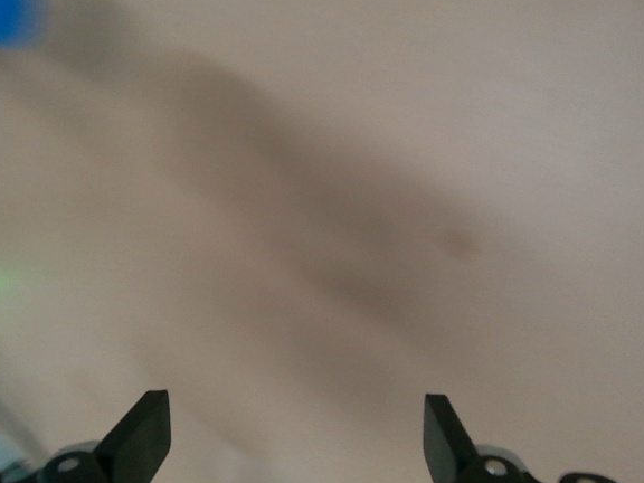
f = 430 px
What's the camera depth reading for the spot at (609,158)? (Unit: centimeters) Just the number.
38.3
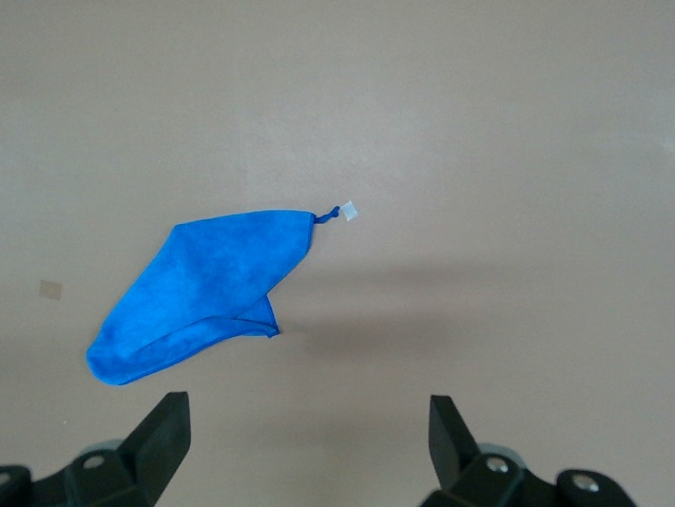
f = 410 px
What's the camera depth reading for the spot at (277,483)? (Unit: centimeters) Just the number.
58.7
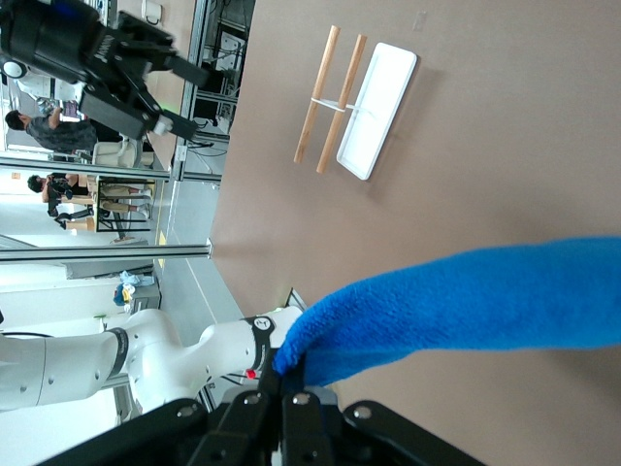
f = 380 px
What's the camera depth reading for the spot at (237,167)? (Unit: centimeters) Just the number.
123.2
